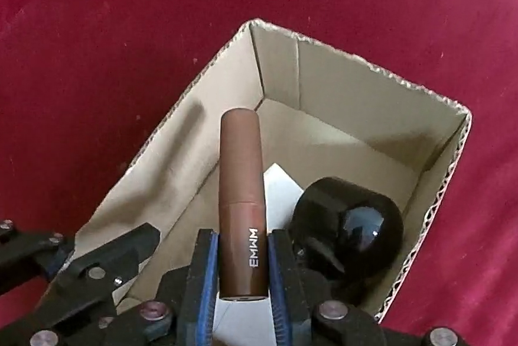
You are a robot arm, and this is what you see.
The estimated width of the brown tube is 1.6 centimetres.
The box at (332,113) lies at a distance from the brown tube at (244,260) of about 11.8 centimetres.
